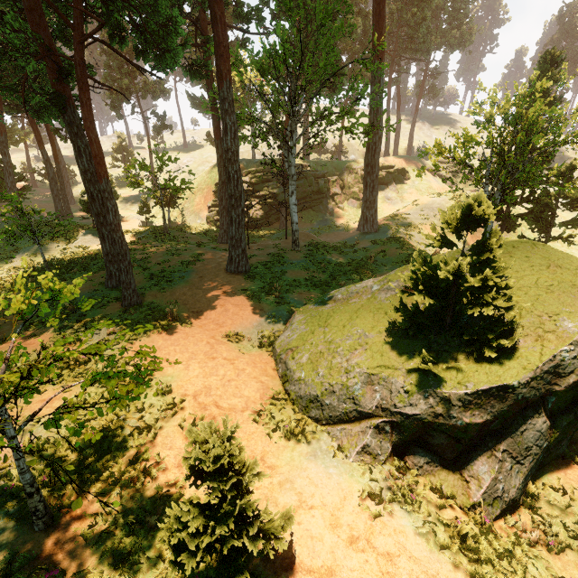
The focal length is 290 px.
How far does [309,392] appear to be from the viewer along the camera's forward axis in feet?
29.1

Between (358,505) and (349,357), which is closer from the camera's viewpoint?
(358,505)

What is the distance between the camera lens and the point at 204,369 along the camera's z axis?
10.4m

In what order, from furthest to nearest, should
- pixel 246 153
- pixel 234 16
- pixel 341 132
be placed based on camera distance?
pixel 246 153 > pixel 341 132 > pixel 234 16

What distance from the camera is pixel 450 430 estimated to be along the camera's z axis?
22.6ft

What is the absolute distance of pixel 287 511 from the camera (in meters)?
5.19

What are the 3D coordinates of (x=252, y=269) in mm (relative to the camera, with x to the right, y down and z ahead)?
(-2478, -1315, 19578)

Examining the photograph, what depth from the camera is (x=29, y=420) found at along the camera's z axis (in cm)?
492

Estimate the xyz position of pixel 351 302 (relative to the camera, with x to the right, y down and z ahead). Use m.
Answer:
(2.57, 0.54, 11.81)

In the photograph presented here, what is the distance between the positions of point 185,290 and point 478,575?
15299mm

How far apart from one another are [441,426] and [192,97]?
2066 inches

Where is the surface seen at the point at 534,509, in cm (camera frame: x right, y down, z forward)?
(589, 531, 695)

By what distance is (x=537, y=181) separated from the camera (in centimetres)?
2327

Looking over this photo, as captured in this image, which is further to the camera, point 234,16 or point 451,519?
point 234,16

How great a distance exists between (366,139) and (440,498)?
2873 inches

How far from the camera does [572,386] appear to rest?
259 inches

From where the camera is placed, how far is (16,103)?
27.0m

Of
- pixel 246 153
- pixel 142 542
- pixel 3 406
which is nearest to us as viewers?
pixel 3 406

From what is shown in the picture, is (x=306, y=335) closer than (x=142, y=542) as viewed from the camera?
No

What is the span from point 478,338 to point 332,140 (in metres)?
65.5

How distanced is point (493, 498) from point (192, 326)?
11754 mm

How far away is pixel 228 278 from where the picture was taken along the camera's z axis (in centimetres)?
1803

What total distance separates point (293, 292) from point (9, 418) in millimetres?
12831
